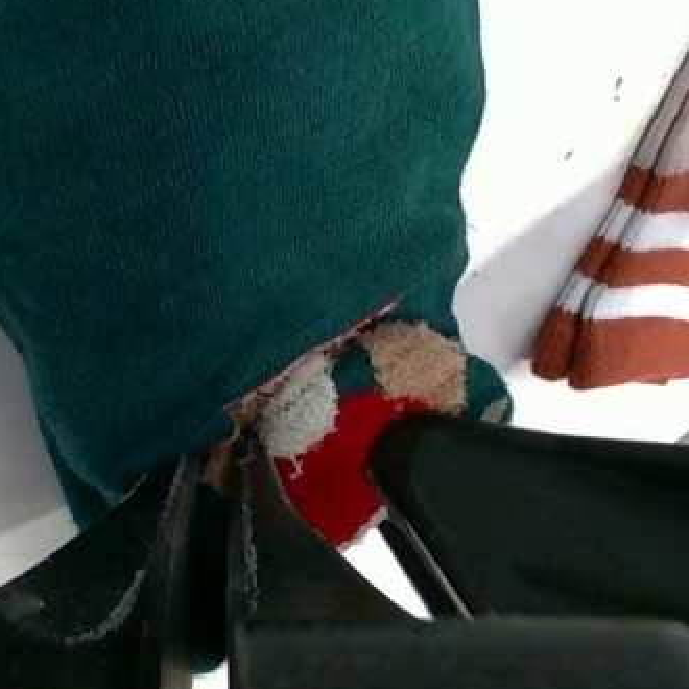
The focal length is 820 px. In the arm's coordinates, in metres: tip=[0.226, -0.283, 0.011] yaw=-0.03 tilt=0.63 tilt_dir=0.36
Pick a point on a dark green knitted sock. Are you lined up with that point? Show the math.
Dark green knitted sock: pixel (176, 82)
Where the gripper would land if it went straight down: (198, 430)
Error right in the picture: about -0.008 m
Error up in the picture: about 0.072 m
Picture right, in the arm's axes = (cos(yaw), sin(yaw)) = (cos(-0.03), sin(-0.03)) = (1.000, -0.030)
Picture up, in the arm's axes = (-sin(yaw), cos(yaw)) = (0.030, 1.000)
Move = error right * picture right + error up * picture up = -0.008 * (1.000, -0.030) + 0.072 * (0.030, 1.000) = (-0.006, 0.072) m
Target = tip + move = (0.226, -0.283) + (-0.006, 0.072) = (0.220, -0.211) m
Length of the move = sqrt((-0.006)^2 + 0.072^2) = 0.072 m
Lined up (within 0.02 m)? 0.072 >= 0.02, so no
